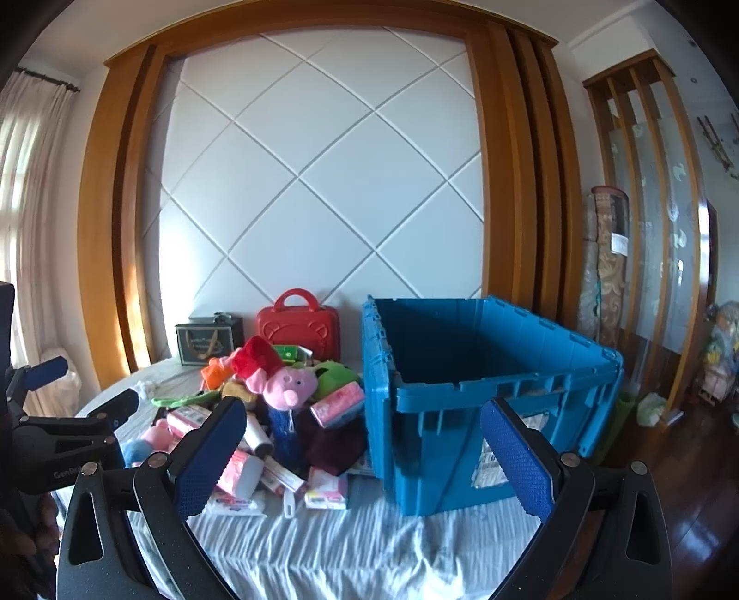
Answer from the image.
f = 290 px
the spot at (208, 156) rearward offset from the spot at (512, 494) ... 526mm
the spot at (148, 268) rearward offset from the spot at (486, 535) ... 674mm
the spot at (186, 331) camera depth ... 972mm
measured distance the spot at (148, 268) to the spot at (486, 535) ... 1478mm
